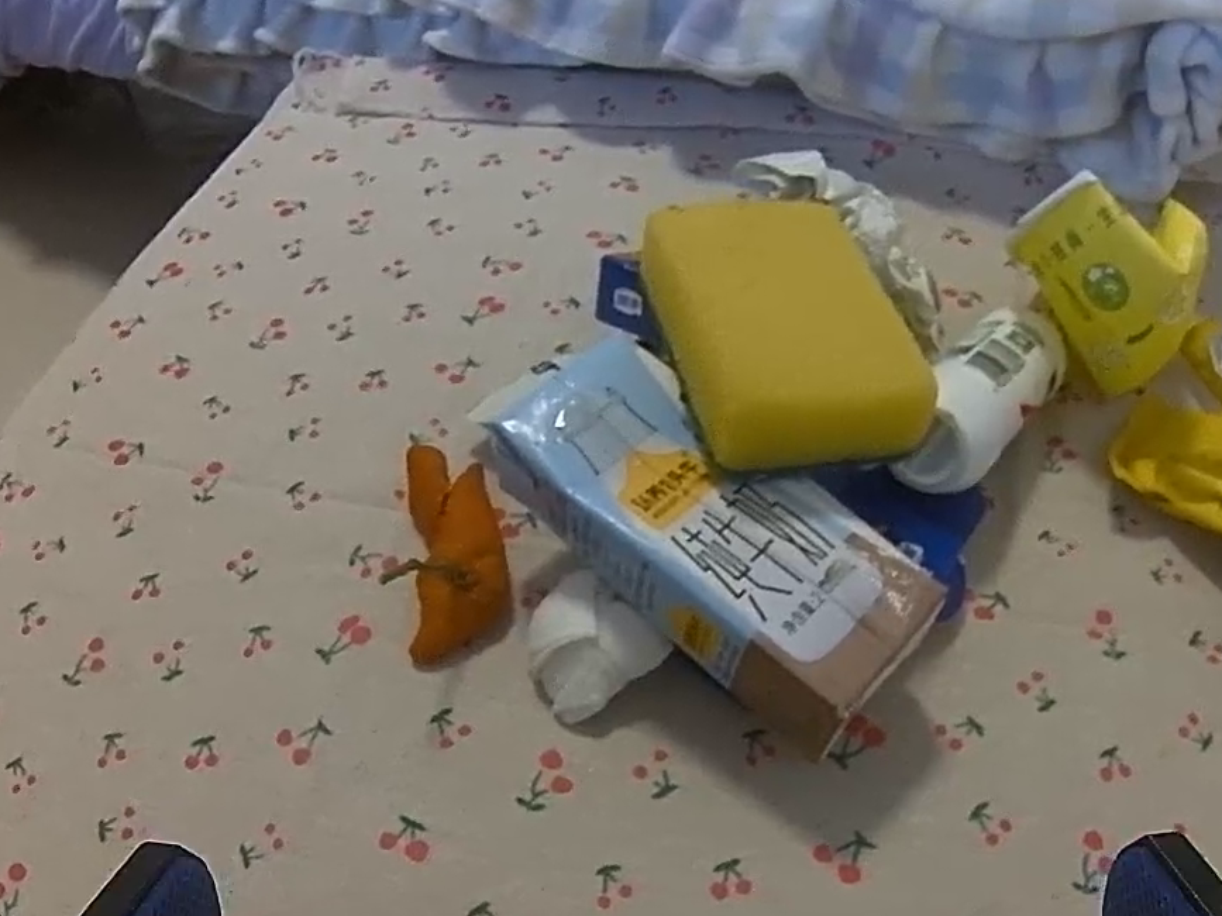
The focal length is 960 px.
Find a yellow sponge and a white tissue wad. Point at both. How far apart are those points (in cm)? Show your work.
Yellow sponge: pixel (781, 331), depth ≈ 25.8 cm
White tissue wad: pixel (579, 663), depth ≈ 26.2 cm
Gap across the image ≈ 10.6 cm
Depth gap = 26.2 - 25.8 = 0.4 cm
Distance = √(gap across the image² + depth gap²) = √(10.6² + 0.4²) = 10.6 cm
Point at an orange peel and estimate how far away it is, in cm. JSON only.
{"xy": [460, 557], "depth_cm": 28.3}
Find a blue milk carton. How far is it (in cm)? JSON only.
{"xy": [704, 557], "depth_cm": 24.4}
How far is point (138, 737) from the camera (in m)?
0.252
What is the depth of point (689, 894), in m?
0.238
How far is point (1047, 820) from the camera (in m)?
0.251
